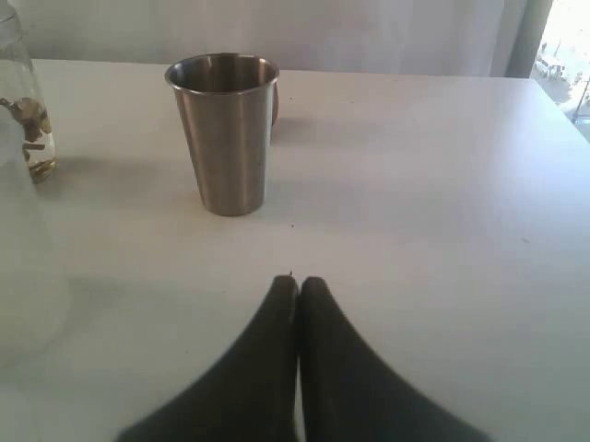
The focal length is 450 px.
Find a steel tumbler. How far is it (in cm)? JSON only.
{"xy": [226, 133], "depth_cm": 34.5}
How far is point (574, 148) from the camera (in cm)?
51.0
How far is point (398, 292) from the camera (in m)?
0.332
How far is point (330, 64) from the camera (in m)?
0.747
